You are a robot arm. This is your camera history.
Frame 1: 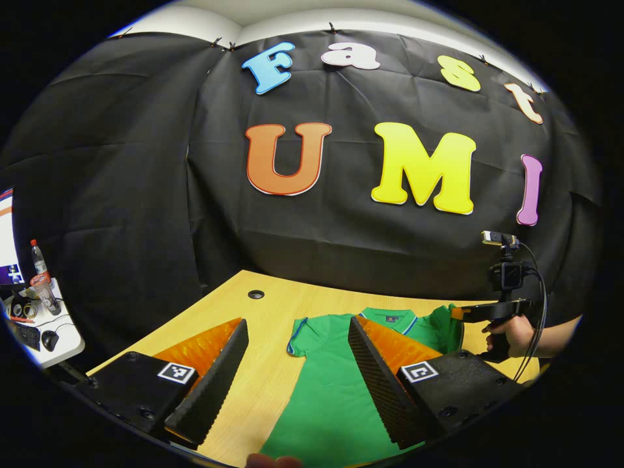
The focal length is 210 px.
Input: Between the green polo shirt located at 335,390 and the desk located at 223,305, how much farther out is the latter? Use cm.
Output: about 24.5 cm
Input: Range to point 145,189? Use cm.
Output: about 52.4 cm
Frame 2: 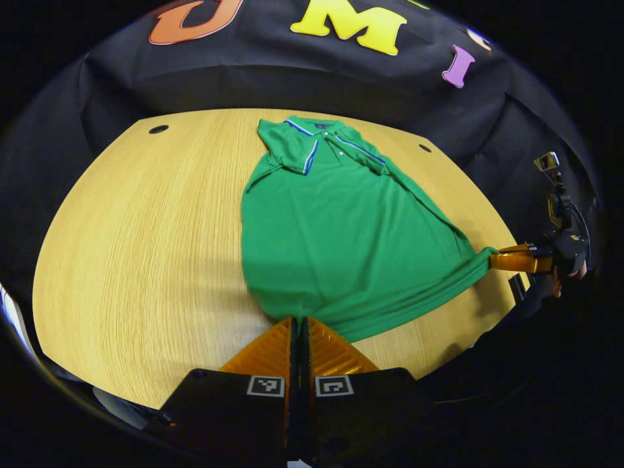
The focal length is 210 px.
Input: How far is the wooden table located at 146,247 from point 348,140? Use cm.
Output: about 43.4 cm
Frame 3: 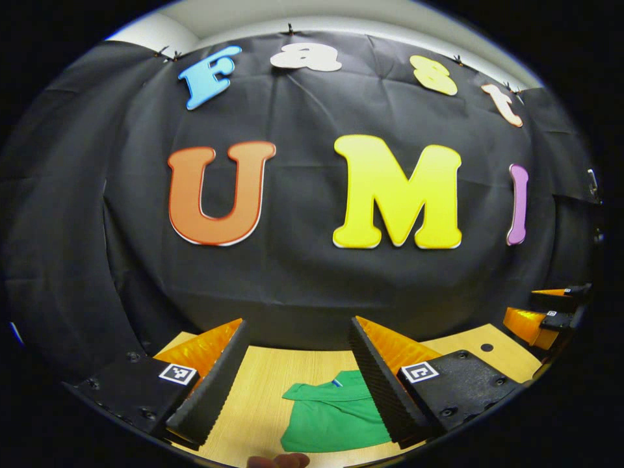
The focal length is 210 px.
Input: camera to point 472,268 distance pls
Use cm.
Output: about 45.0 cm
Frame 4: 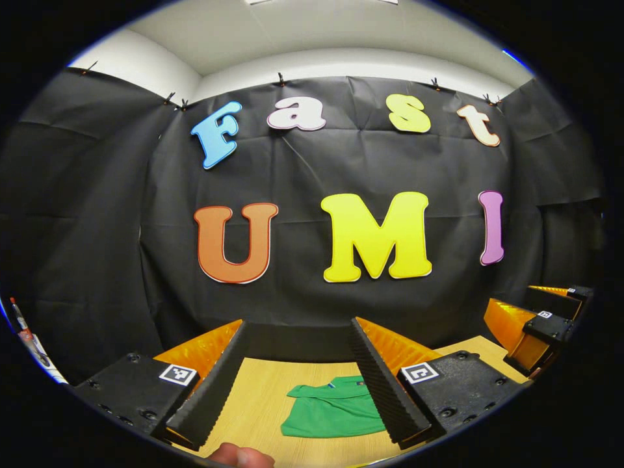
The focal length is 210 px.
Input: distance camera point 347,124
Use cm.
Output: about 64.7 cm
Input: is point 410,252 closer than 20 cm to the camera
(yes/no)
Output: no
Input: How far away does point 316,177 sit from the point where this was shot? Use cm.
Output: about 62.7 cm
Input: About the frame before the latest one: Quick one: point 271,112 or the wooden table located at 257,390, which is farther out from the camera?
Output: point 271,112
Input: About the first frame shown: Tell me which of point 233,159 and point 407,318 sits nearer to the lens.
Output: point 407,318
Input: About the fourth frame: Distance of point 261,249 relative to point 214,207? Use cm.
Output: about 24.8 cm
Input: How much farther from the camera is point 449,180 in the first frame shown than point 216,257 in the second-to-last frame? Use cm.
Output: 7.2 cm
